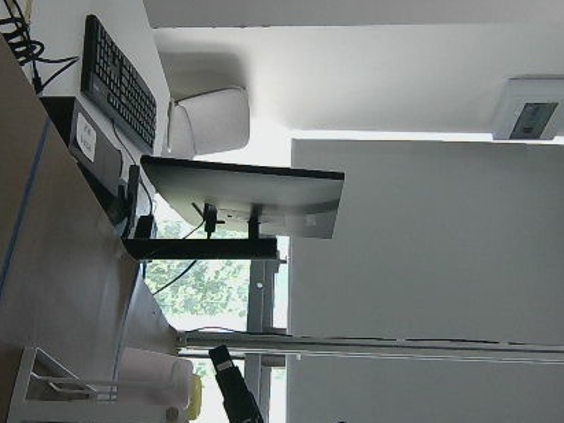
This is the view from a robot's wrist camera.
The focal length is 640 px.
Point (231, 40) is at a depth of 2.337 meters.
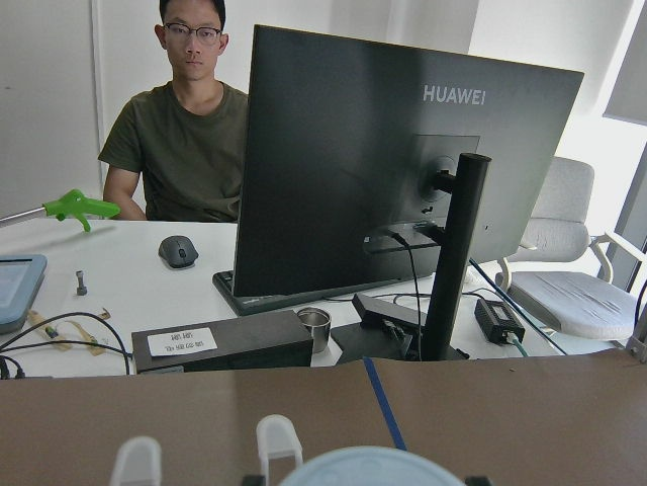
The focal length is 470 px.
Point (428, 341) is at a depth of 0.650 meters.
